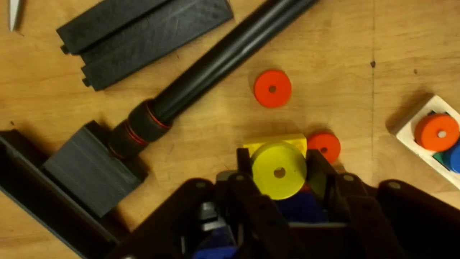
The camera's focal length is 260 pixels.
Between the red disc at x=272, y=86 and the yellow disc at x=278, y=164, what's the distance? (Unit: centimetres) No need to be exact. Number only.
11

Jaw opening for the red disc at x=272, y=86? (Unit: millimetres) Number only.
36

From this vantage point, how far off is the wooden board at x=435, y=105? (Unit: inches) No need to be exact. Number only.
10

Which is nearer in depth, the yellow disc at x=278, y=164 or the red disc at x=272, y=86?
yellow disc

